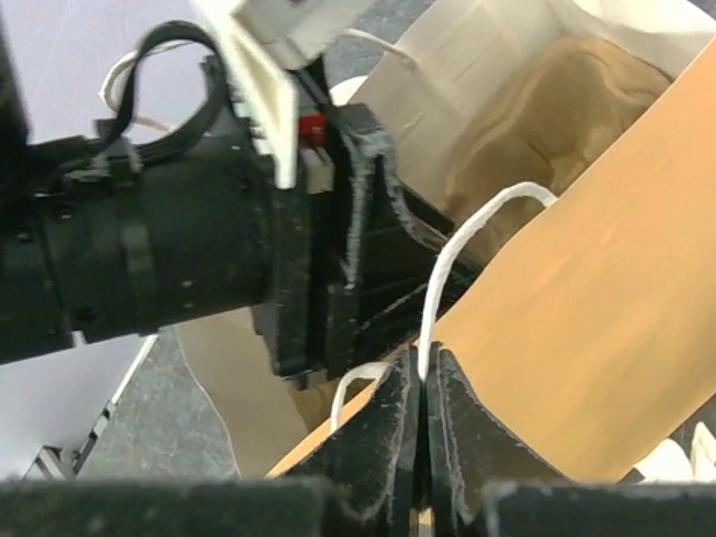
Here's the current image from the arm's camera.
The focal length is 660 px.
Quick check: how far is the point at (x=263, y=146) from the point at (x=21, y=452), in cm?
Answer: The estimated distance from the point at (x=21, y=452) to the point at (x=263, y=146) is 77.2 centimetres.
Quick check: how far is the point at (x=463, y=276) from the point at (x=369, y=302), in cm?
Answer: The estimated distance from the point at (x=369, y=302) to the point at (x=463, y=276) is 4.1 centimetres.
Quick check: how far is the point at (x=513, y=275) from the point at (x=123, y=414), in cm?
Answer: The estimated distance from the point at (x=123, y=414) to the point at (x=513, y=275) is 64.3 centimetres.
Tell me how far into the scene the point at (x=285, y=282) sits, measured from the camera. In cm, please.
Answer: From the lens, the point at (x=285, y=282) is about 19.8 centimetres away.
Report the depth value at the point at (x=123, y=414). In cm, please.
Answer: From the viewpoint of this photo, the point at (x=123, y=414) is 75.2 centimetres away.
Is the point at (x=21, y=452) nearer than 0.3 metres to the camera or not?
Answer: No
